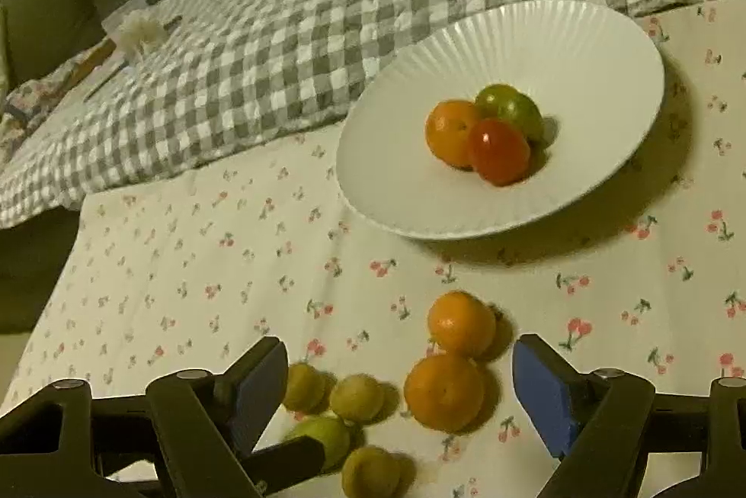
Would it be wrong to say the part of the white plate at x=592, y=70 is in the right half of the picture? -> No
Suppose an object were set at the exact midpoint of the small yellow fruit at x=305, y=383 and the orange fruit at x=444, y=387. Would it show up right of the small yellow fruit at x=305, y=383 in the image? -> Yes
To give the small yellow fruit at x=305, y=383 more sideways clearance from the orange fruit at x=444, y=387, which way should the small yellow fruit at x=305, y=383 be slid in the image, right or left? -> Left
